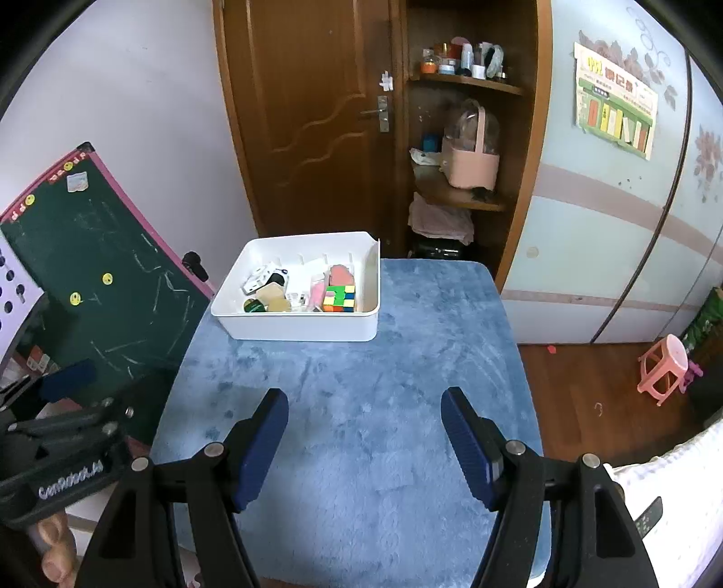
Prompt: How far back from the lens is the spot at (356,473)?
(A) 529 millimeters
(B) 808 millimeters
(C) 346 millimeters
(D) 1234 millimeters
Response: (C)

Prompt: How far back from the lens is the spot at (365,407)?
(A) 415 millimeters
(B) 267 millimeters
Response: (A)

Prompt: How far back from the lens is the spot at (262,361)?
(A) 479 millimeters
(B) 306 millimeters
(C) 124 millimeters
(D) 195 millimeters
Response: (A)

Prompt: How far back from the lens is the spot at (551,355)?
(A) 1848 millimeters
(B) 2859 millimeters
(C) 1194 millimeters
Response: (C)

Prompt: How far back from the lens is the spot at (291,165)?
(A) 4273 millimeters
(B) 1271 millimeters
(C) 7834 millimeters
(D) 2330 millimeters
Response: (B)

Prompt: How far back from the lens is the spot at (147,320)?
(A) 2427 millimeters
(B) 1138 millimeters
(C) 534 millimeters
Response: (C)

